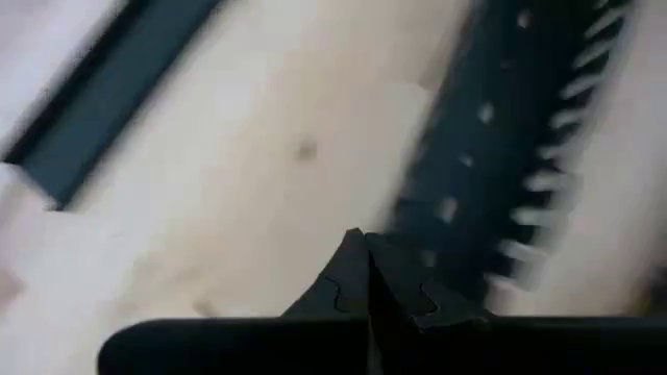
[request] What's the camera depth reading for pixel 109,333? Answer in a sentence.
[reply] Measured from the camera, pixel 109,333 is 0.185 meters away.
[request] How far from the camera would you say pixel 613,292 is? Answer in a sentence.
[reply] By my estimate, pixel 613,292 is 0.152 meters from the camera.
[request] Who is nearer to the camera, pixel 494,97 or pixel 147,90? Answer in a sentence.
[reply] In the depth comparison of pixel 494,97 and pixel 147,90, the closer one is pixel 494,97.
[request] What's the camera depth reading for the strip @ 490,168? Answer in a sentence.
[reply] Looking through the camera, the strip @ 490,168 is about 0.161 meters away.
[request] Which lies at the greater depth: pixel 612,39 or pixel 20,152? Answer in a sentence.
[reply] Between pixel 612,39 and pixel 20,152, the greater distance from the camera belongs to pixel 20,152.
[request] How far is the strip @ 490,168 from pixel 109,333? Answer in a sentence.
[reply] Between the strip @ 490,168 and pixel 109,333, the distance is 0.220 meters.
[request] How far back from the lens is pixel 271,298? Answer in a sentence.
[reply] By my estimate, pixel 271,298 is 0.181 meters from the camera.
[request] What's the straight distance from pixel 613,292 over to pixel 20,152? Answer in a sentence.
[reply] From pixel 613,292 to pixel 20,152 it is 0.335 meters.
